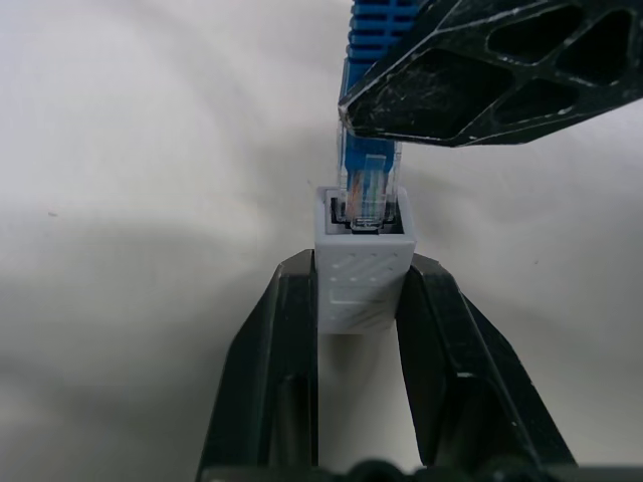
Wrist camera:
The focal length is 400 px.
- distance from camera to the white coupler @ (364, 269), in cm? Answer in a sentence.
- Seen from the camera, the white coupler @ (364, 269) lies at a depth of 8.3 cm.
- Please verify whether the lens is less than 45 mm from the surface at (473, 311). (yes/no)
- No
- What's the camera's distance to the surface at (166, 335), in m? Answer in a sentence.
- Relative to the camera, the surface at (166, 335) sits at a depth of 0.097 m.
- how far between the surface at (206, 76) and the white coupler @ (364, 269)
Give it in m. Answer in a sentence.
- The vector from the surface at (206, 76) to the white coupler @ (364, 269) has a length of 0.101 m.
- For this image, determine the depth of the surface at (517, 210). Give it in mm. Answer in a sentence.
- Relative to the camera, the surface at (517, 210) sits at a depth of 130 mm.
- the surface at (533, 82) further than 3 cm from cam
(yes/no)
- Yes
